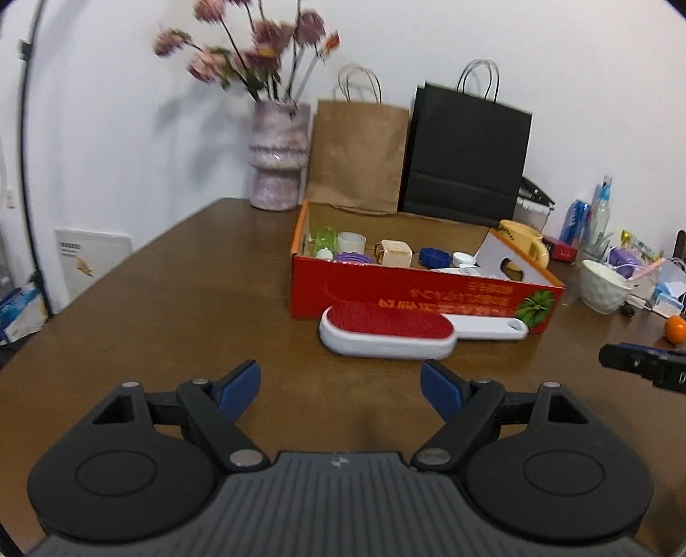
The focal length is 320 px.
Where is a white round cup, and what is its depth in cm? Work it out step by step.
Pixel: (348, 242)
Opposite edges: (336, 242), (365, 243)
Size in the image = √((365 - 336)² + (243 - 242)²) = 29 px
Physical size ≈ 4.5 cm
Depth = focal length · physical size / size in the image = 320 · 4.5 / 29 = 49.7 cm
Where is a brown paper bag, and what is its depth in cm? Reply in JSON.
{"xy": [358, 140], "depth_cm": 64.5}
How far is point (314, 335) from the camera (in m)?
0.310
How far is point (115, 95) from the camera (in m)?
0.637
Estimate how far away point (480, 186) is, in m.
0.619
